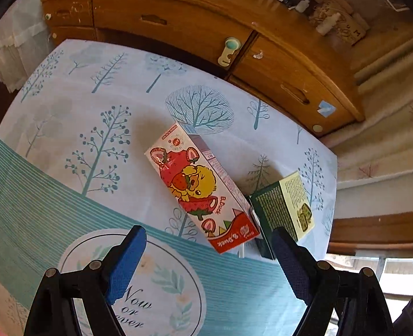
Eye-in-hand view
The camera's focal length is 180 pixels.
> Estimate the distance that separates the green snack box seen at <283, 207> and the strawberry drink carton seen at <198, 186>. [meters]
0.108 m.
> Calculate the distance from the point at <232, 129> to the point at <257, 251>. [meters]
0.165 m.
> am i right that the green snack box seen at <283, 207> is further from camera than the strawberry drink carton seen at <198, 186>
Yes.
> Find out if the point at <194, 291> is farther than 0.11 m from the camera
Yes.
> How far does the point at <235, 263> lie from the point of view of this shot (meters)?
0.192 m.
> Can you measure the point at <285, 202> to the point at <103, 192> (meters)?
0.212 m.
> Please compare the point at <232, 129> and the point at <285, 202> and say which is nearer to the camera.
The point at <285, 202>.
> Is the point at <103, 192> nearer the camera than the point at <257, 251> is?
Yes.
